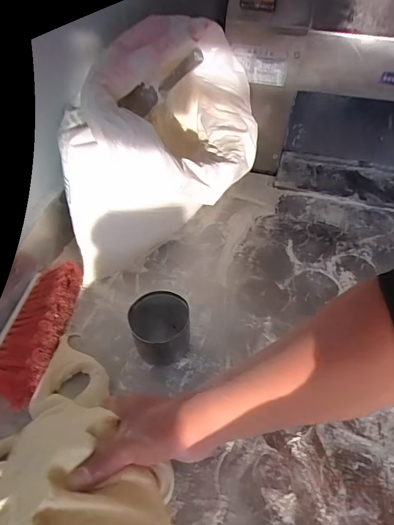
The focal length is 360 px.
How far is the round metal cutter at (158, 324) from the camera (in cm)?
50.1
